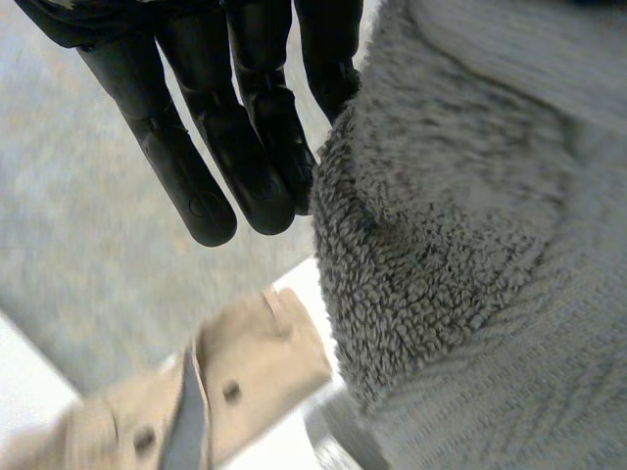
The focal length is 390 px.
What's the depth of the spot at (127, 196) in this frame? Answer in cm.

The depth is 59 centimetres.

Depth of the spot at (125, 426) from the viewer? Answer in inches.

I'd say 16 inches.

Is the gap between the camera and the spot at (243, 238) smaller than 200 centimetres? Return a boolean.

True

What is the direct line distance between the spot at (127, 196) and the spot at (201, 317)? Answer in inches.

Close to 9 inches.

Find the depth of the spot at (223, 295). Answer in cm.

The spot at (223, 295) sits about 65 centimetres away.

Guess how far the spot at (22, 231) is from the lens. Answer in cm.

Roughly 55 centimetres.

